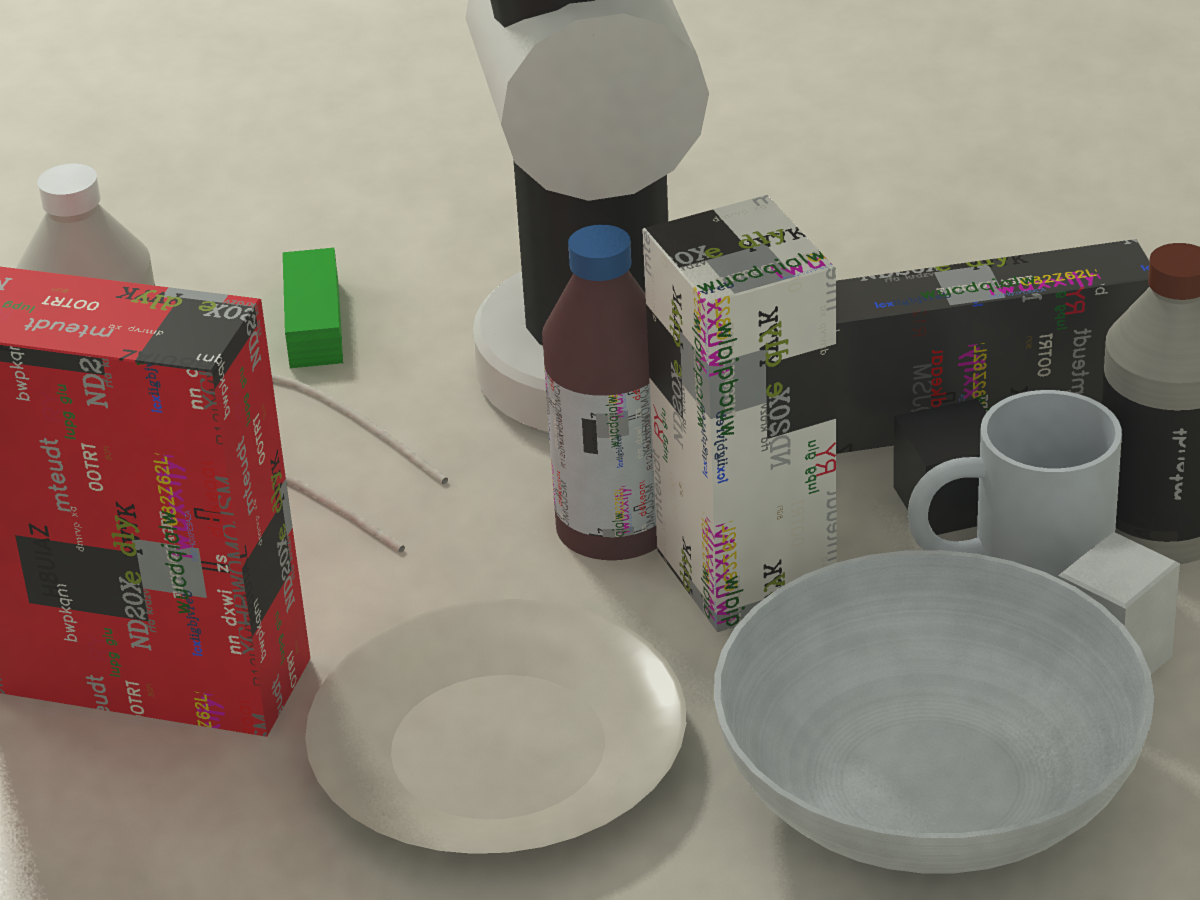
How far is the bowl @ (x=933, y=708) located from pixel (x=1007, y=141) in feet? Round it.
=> 2
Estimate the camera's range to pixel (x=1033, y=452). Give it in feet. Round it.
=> 5
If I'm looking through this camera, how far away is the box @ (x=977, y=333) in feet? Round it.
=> 5
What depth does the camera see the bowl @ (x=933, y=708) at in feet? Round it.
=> 5
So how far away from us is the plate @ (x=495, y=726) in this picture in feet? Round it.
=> 5
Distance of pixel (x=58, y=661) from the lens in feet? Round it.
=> 5
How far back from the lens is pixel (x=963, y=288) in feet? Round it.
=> 5
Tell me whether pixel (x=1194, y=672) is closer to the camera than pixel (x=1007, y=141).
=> Yes
